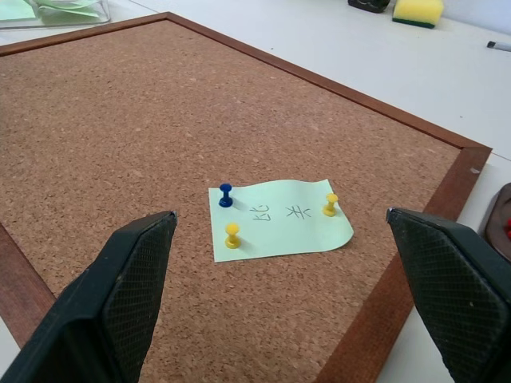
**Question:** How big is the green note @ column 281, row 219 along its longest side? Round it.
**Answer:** 7 cm

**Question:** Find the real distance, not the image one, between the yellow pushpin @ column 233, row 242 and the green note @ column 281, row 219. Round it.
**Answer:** 3 cm

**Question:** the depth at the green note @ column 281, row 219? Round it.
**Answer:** 17 cm

